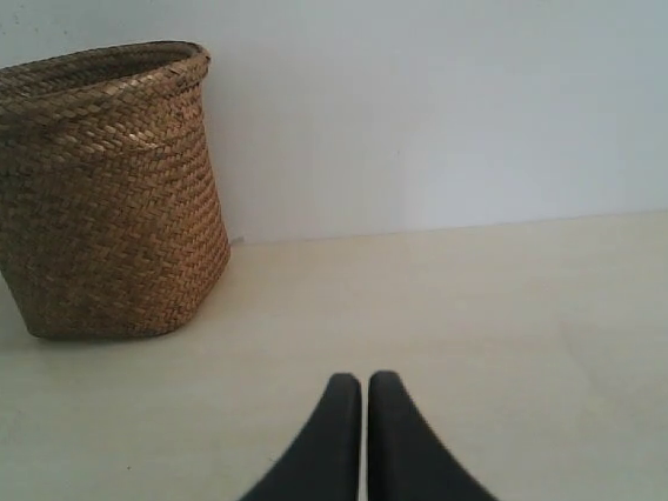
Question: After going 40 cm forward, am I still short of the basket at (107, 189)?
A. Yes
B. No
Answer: B.

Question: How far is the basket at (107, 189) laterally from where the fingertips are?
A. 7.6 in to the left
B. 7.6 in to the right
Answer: A.

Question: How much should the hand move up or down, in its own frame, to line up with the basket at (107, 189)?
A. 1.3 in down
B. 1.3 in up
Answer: A.

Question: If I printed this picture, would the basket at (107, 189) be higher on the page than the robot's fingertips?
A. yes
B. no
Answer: A.

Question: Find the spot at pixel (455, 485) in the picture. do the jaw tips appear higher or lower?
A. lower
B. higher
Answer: B.

